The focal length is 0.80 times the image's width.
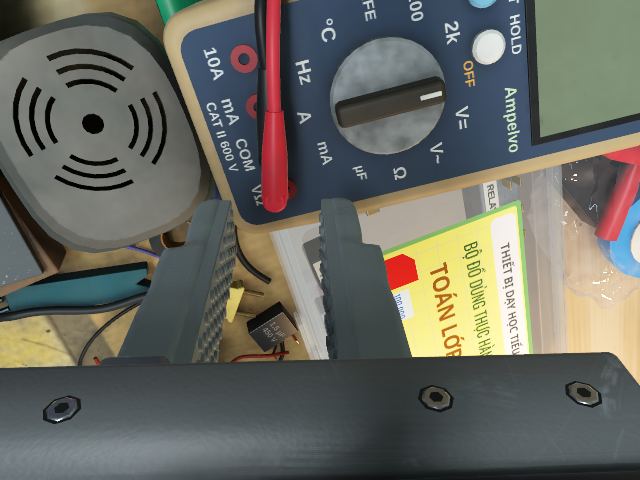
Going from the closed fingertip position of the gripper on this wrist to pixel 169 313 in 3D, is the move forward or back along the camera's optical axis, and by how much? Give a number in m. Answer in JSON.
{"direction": "back", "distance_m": 0.057}

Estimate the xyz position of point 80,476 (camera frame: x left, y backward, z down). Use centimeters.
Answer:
(2.8, -6.0, 2.8)

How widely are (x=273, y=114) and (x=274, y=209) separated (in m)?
0.03

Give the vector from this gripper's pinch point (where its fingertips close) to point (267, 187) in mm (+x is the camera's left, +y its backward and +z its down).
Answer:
(4, -9, -13)

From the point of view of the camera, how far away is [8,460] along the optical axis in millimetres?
62

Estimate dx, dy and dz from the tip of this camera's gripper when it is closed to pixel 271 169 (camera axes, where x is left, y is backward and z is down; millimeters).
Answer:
(2, -6, -19)

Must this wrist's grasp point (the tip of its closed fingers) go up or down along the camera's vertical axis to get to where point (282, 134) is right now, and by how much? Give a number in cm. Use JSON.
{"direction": "up", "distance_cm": 3.0}

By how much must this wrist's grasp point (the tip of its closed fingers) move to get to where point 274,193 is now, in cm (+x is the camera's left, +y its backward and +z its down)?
(0.2, -0.9, -1.1)

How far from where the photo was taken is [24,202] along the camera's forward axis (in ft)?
0.73

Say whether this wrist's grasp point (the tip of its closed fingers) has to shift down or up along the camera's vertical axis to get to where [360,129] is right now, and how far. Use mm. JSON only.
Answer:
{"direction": "up", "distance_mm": 35}

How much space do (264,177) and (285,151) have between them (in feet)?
0.04

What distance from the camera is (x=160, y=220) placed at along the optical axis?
0.754 feet

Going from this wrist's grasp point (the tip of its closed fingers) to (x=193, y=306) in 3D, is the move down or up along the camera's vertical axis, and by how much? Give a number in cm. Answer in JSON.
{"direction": "down", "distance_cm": 1.8}

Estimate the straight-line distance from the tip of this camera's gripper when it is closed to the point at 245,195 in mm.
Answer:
39

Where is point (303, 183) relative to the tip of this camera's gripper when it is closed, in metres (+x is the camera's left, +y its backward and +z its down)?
(-0.007, -0.032, -0.017)

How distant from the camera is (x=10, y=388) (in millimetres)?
72

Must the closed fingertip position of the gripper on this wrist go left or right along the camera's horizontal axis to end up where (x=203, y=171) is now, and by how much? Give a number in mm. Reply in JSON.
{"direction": "left", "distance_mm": 38}

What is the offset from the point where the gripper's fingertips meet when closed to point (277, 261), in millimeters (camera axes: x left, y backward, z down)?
(19, -230, 21)

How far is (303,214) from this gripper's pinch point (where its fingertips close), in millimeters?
41
